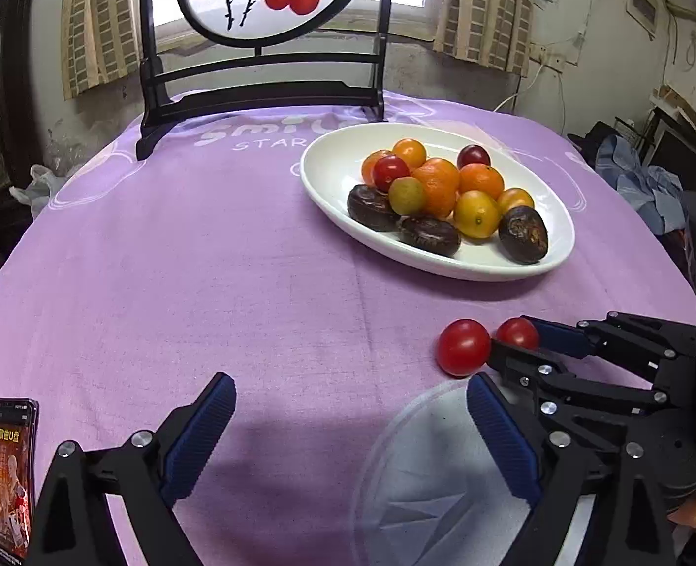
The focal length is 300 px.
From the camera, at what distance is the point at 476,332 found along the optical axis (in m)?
0.146

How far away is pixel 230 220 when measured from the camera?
0.230 metres

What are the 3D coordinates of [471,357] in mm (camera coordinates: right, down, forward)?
(63, 38, 143)

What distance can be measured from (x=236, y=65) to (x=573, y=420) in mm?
497

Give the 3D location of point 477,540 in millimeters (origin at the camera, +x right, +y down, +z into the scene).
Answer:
(62, 122, 95)

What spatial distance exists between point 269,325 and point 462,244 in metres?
0.154

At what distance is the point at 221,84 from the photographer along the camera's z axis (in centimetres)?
82.3

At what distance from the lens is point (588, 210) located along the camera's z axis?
0.973 feet

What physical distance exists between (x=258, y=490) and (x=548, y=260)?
0.234 metres

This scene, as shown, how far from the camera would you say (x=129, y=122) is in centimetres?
81.9

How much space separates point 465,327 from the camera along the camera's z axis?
148 millimetres

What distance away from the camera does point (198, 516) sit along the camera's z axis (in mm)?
97

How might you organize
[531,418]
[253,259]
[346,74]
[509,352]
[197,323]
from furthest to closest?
[346,74]
[253,259]
[197,323]
[509,352]
[531,418]

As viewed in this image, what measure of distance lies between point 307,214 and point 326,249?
0.045 m

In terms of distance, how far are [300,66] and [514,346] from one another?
1051mm

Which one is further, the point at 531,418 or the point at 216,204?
the point at 216,204

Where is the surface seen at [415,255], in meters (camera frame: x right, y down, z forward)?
(0.038, -0.016, 0.168)

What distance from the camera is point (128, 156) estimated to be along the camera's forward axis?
1.079 ft

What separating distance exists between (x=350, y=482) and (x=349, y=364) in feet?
0.206

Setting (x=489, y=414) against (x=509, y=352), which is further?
(x=509, y=352)

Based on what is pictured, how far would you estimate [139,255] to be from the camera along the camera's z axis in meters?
0.199

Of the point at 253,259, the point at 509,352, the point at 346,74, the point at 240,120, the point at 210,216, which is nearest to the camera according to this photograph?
the point at 509,352

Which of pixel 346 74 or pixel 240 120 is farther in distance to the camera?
pixel 346 74
